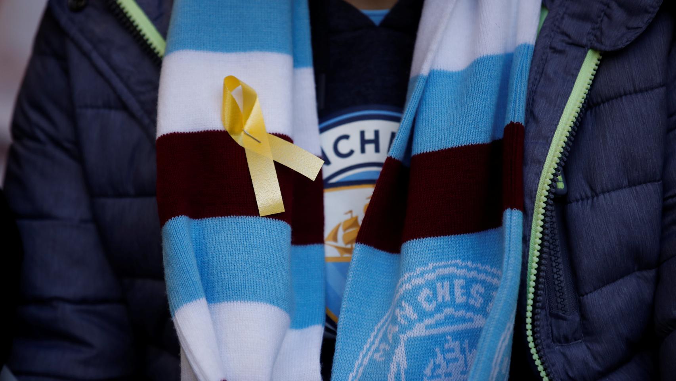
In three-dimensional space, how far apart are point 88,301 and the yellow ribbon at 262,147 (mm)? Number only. 210
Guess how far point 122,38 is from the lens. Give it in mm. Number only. 554
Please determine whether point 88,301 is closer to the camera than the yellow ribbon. nope
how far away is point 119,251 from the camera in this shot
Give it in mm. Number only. 565
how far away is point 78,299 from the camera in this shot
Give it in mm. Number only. 573
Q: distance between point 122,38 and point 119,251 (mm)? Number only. 167
